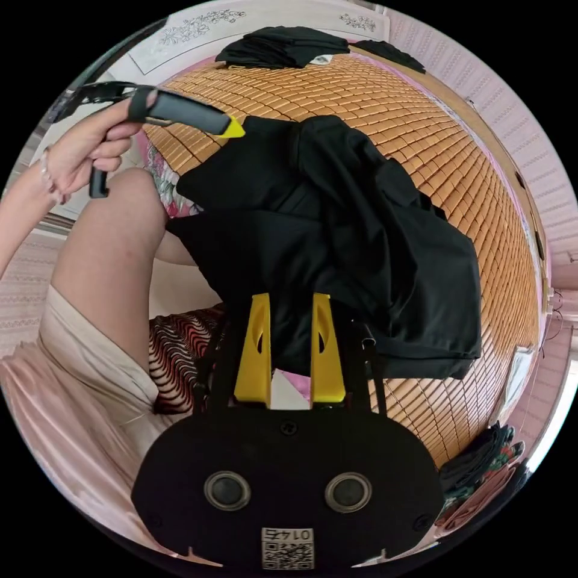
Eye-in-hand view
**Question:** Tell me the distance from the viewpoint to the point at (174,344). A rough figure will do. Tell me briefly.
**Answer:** Depth: 29 centimetres.

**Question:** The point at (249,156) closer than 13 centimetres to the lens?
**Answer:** no

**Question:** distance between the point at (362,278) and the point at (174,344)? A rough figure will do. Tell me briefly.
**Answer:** Around 37 centimetres.

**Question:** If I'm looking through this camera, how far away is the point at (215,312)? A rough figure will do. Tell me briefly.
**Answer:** Somewhere near 50 centimetres.

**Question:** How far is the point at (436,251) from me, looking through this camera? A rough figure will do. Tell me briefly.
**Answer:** About 19 centimetres from the camera.

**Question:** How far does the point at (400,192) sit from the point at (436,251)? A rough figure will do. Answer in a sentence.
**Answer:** They're about 10 centimetres apart.

